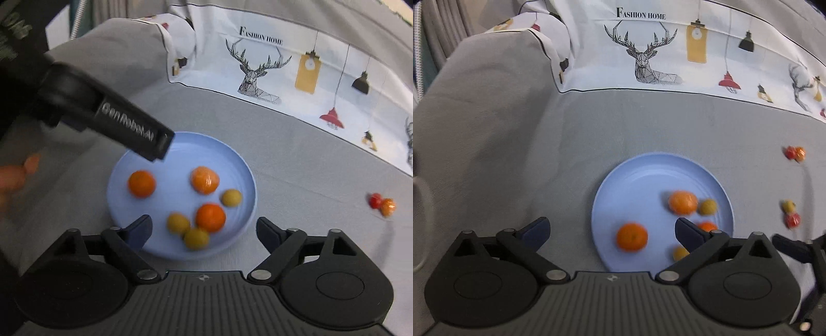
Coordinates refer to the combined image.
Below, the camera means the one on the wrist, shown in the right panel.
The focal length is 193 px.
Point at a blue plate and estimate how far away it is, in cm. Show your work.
Position in the image: (632, 176)
Endpoints: (628, 159), (675, 247)
Span in the image = √((675 - 628)² + (247 - 159)²) = 100 px
Real span ≈ 13.8 cm
Distance = focal length · real span / span in the image = 193 · 13.8 / 100 = 26.6 cm
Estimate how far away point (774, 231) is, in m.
0.235
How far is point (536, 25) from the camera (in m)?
0.293
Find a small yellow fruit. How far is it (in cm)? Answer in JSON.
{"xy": [708, 206], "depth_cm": 24.8}
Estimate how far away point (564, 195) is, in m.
0.270
